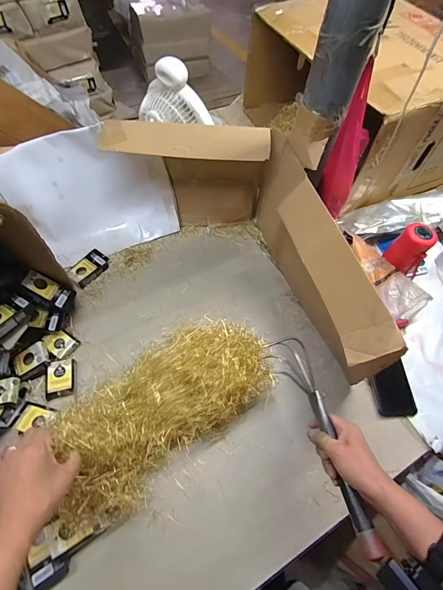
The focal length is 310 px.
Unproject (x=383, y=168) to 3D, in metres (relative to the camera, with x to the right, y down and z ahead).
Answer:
(0.421, -0.329, 0.805)

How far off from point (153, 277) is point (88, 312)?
0.17 m

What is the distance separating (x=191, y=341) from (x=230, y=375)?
91 mm

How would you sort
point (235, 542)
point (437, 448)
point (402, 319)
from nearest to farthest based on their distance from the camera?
1. point (235, 542)
2. point (437, 448)
3. point (402, 319)

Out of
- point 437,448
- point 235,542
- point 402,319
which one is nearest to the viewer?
point 235,542

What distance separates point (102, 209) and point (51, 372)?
0.42 metres

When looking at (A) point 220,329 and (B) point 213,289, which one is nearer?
(A) point 220,329

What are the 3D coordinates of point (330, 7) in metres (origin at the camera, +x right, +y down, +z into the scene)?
(0.162, -0.430, 0.462)

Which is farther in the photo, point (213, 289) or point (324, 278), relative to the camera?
point (213, 289)

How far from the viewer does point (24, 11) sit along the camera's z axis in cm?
139.2

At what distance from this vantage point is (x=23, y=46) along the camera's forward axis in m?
1.43

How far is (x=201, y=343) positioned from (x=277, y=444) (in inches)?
9.83

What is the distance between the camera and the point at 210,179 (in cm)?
81.4

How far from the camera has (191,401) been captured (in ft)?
1.72

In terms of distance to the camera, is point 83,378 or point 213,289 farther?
point 213,289

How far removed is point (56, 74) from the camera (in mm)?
1589

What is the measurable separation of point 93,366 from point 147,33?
2.48 meters

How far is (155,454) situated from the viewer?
545mm

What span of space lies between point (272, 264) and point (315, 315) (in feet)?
0.57

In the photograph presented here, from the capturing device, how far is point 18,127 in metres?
1.08

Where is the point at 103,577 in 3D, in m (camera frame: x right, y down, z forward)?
(-0.187, 0.448, 0.491)

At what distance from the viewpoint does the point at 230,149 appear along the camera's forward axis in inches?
26.36

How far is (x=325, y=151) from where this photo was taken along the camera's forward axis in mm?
630
